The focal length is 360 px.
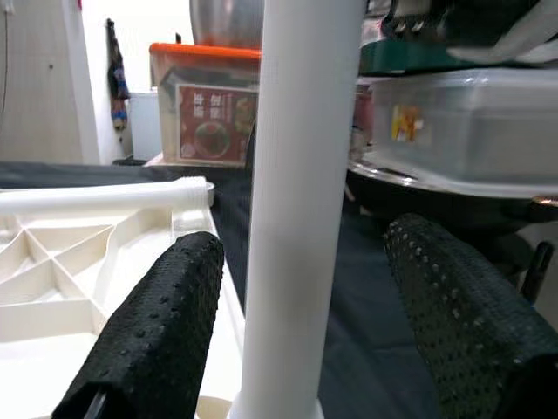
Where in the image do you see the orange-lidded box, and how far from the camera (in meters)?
[205,104], 0.817 meters

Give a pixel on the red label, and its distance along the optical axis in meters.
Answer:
[207, 122], 0.834 meters

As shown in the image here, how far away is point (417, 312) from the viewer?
0.08m

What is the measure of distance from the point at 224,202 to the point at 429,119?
31.7 cm

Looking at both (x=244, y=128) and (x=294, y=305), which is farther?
(x=244, y=128)

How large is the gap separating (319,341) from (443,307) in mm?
62

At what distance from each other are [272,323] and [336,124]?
0.215 feet

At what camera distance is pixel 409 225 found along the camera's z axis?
0.09 meters

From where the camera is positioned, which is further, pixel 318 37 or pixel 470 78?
pixel 470 78

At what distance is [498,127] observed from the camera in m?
0.39

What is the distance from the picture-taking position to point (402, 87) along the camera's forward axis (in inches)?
19.69

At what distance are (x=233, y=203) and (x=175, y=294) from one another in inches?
19.37

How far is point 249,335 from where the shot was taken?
0.12 m

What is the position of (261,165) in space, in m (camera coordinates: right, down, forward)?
(-0.005, -0.013, 0.108)

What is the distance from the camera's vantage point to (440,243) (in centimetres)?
8.1

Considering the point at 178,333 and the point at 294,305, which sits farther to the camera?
the point at 294,305

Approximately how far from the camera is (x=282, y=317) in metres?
0.11

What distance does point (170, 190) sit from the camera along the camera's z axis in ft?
1.54

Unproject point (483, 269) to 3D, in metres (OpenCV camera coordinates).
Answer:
(0.041, 0.012, 0.071)
